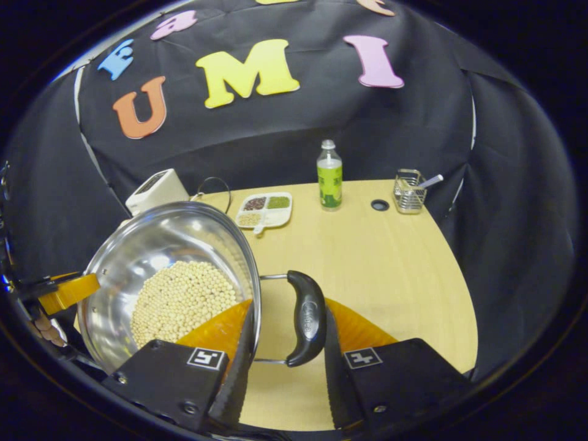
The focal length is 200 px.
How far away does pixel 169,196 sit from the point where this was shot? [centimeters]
58.4 cm
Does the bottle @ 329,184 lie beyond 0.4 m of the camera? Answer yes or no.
Yes
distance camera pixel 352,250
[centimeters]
42.7 cm
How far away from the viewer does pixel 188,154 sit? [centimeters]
69.1 cm
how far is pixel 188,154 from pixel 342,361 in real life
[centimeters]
86.4 cm
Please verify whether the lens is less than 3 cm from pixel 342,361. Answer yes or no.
No
